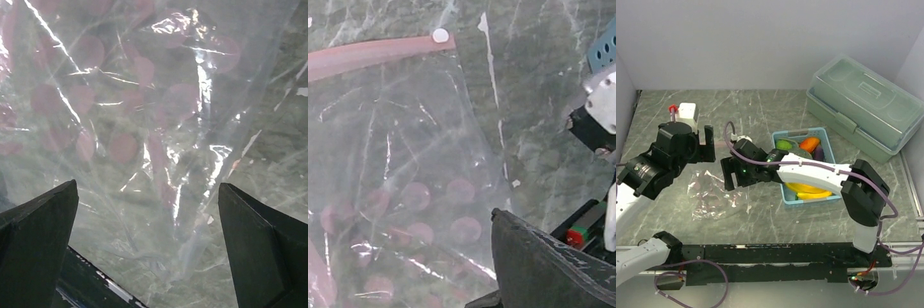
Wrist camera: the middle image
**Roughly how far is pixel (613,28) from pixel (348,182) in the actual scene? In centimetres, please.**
Roughly 27.4 cm in a straight line.

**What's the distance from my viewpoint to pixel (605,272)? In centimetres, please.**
I'd estimate 9.7 cm.

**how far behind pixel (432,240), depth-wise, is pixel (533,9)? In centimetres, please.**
6.6 cm, approximately.

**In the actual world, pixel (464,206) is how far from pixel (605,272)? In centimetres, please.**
About 32.4 cm apart.

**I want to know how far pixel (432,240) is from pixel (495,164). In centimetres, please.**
roughly 9.5 cm

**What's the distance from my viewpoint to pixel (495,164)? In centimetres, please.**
43.2 cm.

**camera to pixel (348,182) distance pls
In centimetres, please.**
I'd estimate 39.9 cm.

